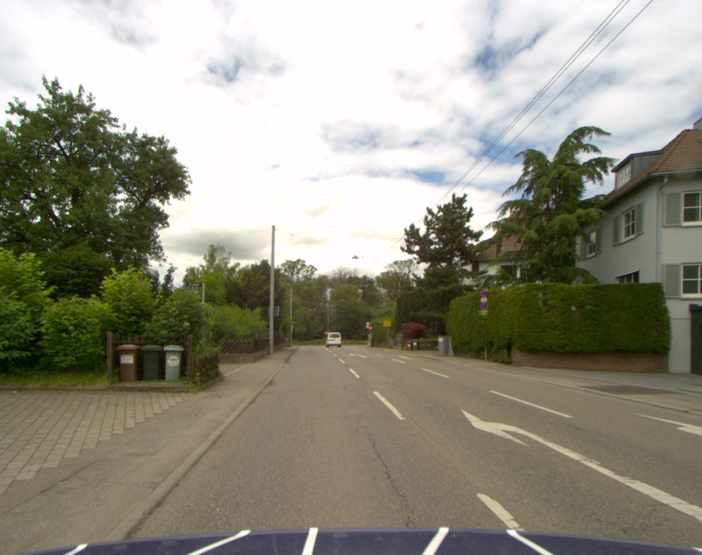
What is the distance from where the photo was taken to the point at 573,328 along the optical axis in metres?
16.8

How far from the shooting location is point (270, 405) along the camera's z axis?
8.41 meters

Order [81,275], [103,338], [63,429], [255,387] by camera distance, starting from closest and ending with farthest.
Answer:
[63,429], [103,338], [255,387], [81,275]

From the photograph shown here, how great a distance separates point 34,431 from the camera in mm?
5230

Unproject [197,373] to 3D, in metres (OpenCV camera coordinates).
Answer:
(-3.87, 2.39, 9.05)

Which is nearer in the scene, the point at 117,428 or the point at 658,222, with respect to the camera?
the point at 117,428

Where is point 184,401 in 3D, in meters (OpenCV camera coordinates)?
(-3.88, 2.86, 8.26)

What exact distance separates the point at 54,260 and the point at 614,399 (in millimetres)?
17516

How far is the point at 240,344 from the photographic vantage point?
686 inches

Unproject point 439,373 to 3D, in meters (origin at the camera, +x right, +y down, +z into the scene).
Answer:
(3.19, 3.63, 14.31)

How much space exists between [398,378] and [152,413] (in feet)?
25.5

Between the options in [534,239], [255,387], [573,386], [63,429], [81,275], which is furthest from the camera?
[534,239]

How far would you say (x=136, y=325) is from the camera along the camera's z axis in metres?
9.59

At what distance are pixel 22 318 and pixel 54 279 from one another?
4.85m

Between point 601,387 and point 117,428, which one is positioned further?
point 601,387

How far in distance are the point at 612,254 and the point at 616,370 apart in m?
6.96

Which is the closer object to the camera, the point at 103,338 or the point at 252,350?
the point at 103,338

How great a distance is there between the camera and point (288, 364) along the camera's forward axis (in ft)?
63.2

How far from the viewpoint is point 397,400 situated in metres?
8.61

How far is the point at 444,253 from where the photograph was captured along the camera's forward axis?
106 feet

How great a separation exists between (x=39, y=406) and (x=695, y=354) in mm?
22029

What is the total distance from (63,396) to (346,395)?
20.9 ft

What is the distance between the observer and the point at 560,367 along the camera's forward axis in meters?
17.2
